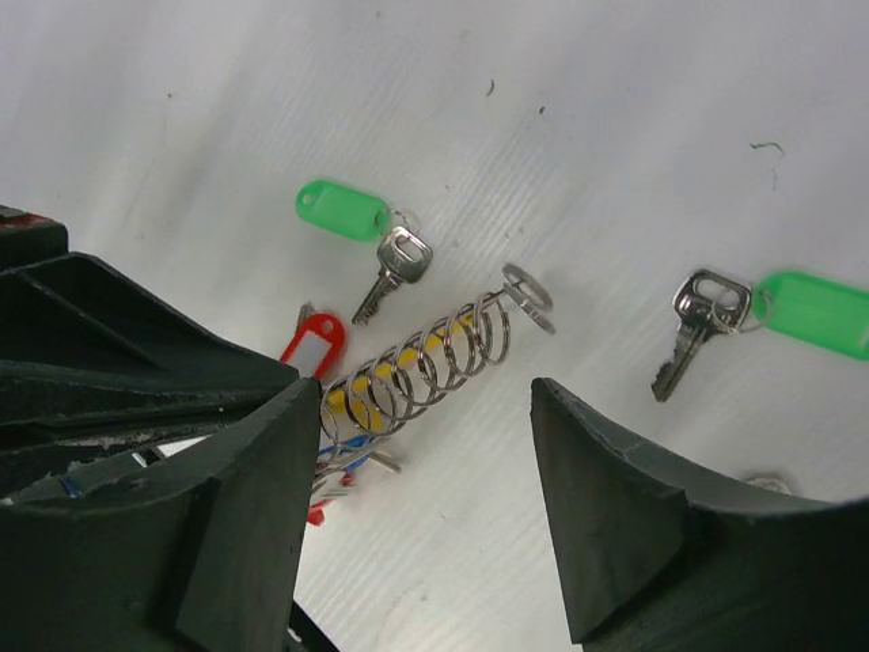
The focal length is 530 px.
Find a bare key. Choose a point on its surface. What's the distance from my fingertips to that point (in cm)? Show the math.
Where the fingertips would meet: at (427, 387), depth ≈ 14.9 cm
Bare key: at (405, 257), depth ≈ 23.9 cm
Ahead = object depth − fingertip depth = 23.9 − 14.9 = 9.0 cm
Right of the fingertips ≈ -1.1 cm
Down from the fingertips ≈ -4.9 cm
Distance = √(ahead² + right² + down²) = √(9.0² + (-1.1)² + (-4.9)²) = 10.3 cm
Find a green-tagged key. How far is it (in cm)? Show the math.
Location: (819, 311)
Opposite edges: (805, 339), (824, 280)
Apparent size = √((824 − 805)² + (339 − 280)²) = 62 px
Real size ≈ 2.1 cm
Distance = focal length × real size ÷ apparent size = 530 × 2.1 ÷ 62 = 18.0 cm
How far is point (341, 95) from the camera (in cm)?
24.3
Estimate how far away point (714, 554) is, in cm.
5.4
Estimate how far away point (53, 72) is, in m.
0.313
